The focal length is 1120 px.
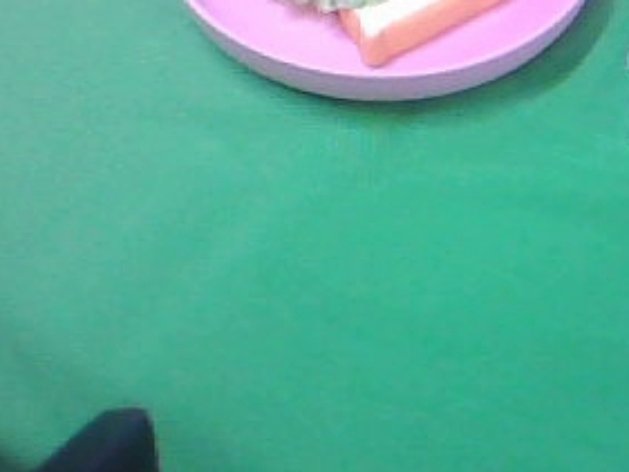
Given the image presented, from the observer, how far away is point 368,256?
1.413 feet

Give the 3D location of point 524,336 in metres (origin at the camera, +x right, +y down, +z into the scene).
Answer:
(0.076, 0.037, 0.403)

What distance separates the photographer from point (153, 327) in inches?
16.55

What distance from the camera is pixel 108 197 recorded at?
1.507 ft

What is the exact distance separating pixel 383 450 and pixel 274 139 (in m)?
0.149

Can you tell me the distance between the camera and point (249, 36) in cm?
50.0

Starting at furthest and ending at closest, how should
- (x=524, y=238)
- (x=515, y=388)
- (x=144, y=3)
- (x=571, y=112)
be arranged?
1. (x=144, y=3)
2. (x=571, y=112)
3. (x=524, y=238)
4. (x=515, y=388)

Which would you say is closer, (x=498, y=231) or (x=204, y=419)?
(x=204, y=419)

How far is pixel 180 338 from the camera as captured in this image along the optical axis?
41.6 cm

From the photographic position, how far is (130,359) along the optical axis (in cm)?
41.3

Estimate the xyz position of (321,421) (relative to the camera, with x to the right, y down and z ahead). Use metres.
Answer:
(0.003, 0.064, 0.390)

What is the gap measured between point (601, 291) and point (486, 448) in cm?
7.8

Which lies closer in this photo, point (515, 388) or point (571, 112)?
point (515, 388)

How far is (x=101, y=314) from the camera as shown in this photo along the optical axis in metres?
0.426

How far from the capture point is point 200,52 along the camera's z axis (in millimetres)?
506

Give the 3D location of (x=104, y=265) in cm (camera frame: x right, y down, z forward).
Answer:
(-8.0, 1.1, 43.9)

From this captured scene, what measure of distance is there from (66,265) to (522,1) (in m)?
0.233

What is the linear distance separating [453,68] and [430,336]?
0.115 meters

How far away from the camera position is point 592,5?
1.661 feet

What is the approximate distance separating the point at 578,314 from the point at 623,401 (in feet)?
0.125

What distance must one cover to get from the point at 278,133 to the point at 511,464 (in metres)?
0.175

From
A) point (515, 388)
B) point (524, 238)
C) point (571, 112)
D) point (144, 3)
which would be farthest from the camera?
point (144, 3)

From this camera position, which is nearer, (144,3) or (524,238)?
(524,238)
